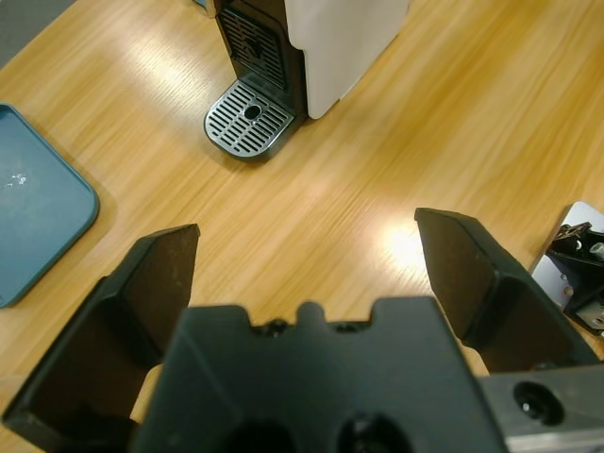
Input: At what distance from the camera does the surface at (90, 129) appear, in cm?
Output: around 33.8 cm
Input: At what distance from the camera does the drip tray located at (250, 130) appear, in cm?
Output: around 29.9 cm
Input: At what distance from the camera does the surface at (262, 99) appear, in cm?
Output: around 30.7 cm
